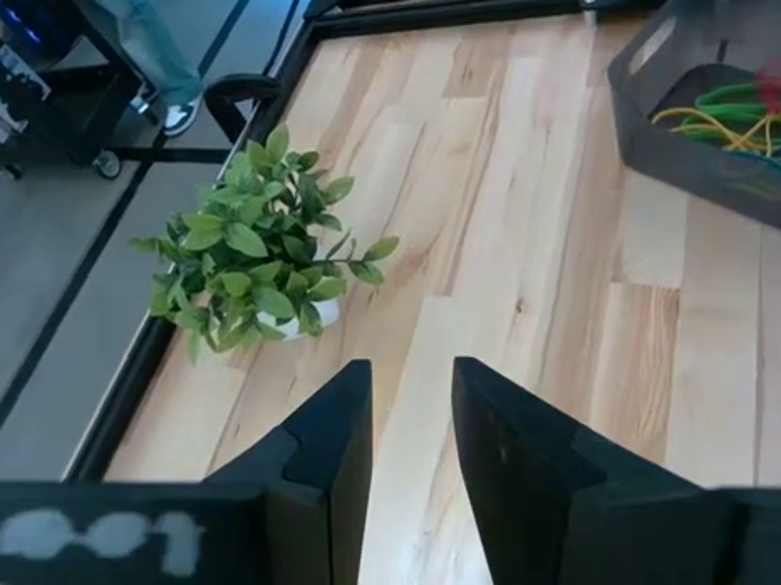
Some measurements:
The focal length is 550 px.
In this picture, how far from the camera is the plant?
About 31.2 centimetres.
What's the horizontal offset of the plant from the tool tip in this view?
Should be 8.5 centimetres to the left.
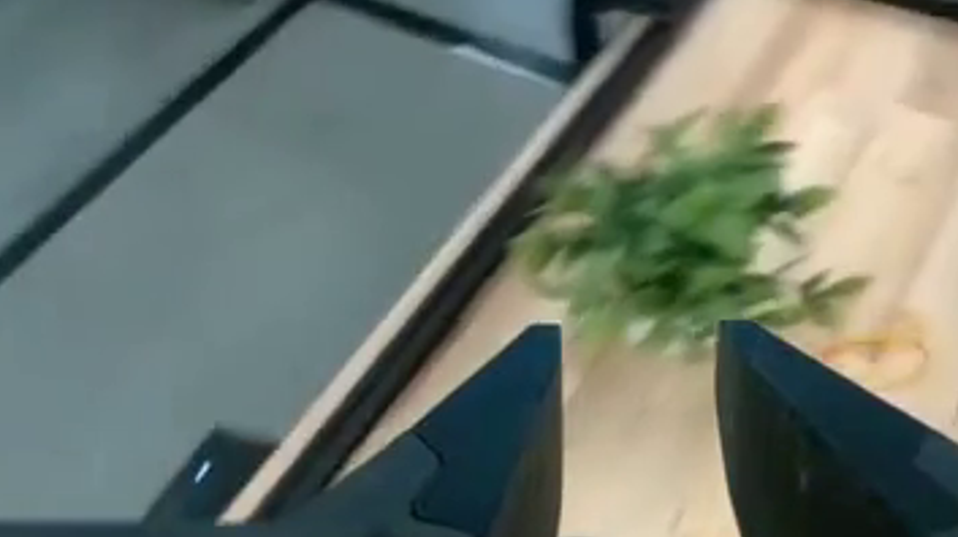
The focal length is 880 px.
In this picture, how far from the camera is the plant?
About 44.3 centimetres.
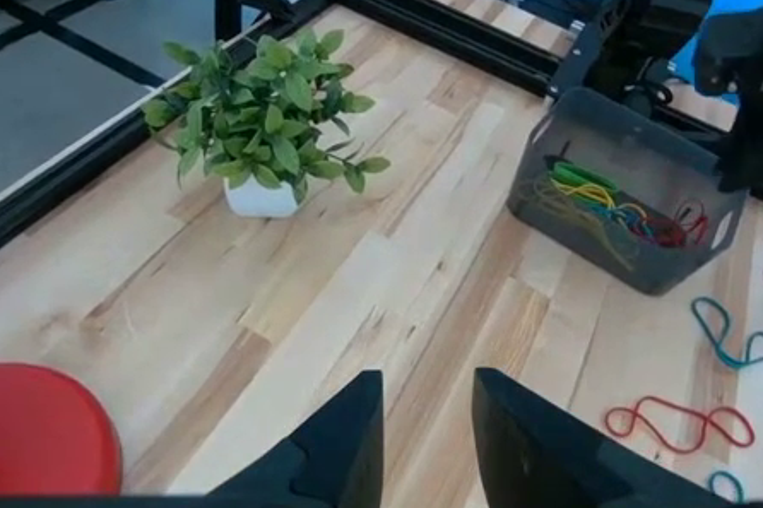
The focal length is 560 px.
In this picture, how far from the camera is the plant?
About 38.2 centimetres.
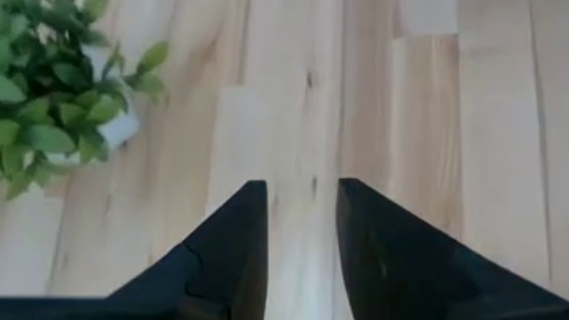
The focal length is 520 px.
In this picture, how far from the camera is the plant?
About 30.2 centimetres.
